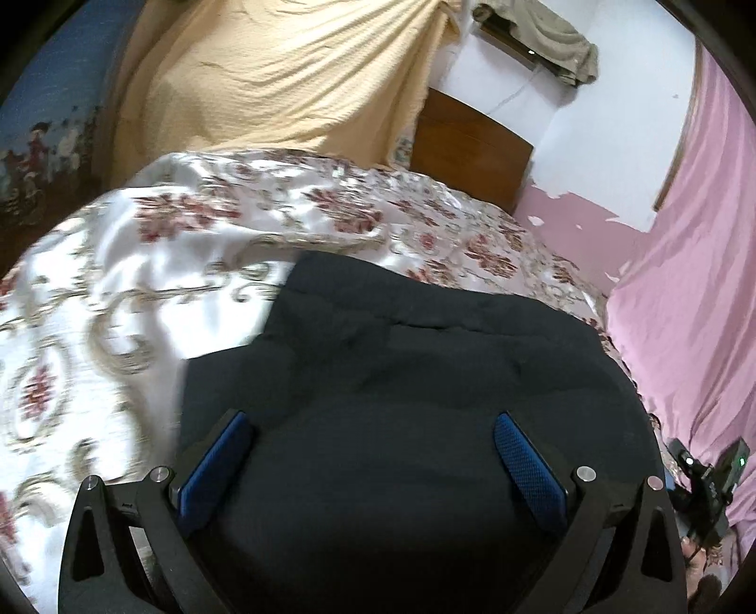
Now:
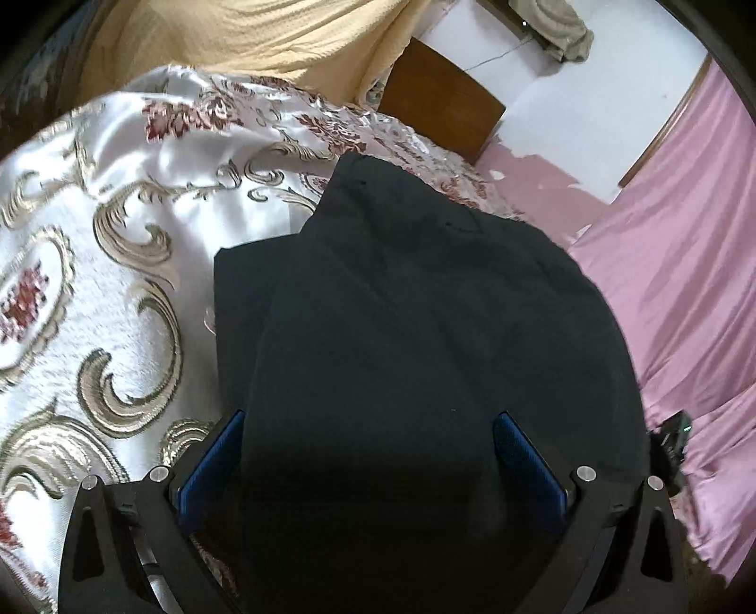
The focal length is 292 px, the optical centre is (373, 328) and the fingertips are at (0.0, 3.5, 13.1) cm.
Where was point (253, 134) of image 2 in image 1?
[239, 230]
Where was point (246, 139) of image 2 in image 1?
[232, 236]
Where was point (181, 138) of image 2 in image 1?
[172, 240]
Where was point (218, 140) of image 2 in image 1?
[205, 240]
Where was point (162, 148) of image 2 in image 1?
[156, 251]
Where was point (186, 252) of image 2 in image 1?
[164, 359]
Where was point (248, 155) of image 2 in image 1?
[235, 251]
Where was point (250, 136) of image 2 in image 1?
[236, 232]
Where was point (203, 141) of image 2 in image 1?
[191, 242]
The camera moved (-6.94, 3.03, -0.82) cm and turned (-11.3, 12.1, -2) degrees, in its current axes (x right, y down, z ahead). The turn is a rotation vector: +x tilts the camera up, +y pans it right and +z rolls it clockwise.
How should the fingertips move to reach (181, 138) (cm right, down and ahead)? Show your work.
Match in image 1: (172, 240)
Lens distortion: significant, but it mostly cancels in the depth
With the camera's turn undone = (172, 240) rotated by (11.3, -12.1, 2) degrees = (40, 134)
Disparity in x = 40 − 181 = -141 px
Pixels from centre = 40 − 373 = -333 px
Depth = (focal length × move right − pixels from centre × move ahead) / disparity = (292 × (-6.94) − (-333) × (-0.82)) / (-141) = (-2026.48 − 273.06) / (-141) = -2299.54 / (-141) = 16.3 cm
Right of the camera ≈ -15.9 cm
Down from the camera ≈ -15.8 cm
From the fingertips = (right, down, depth) − fingertips = (-15.9, -15.8, 16.3) − (0.0, 3.5, 13.1) = (-15.9, -19.3, 3.2) cm
Between the fingers? no
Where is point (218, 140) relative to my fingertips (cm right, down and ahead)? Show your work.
Match in image 1: (205, 240)
Lens distortion: significant, but it mostly cancels in the depth
With the camera's turn undone = (205, 240) rotated by (11.3, -12.1, 2) degrees = (92, 140)
Disparity in x = 92 − 218 = -126 px
Pixels from centre = 92 − 373 = -281 px
Depth = (focal length × move right − pixels from centre × move ahead) / disparity = (292 × (-6.94) − (-281) × (-0.82)) / (-126) = (-2026.48 − 230.42) / (-126) = -2256.9 / (-126) = 17.9 cm
Right of the camera ≈ -12.9 cm
Down from the camera ≈ -15.6 cm
From the fingertips = (right, down, depth) − fingertips = (-12.9, -15.6, 17.9) − (0.0, 3.5, 13.1) = (-12.9, -19.1, 4.8) cm
Between the fingers? no
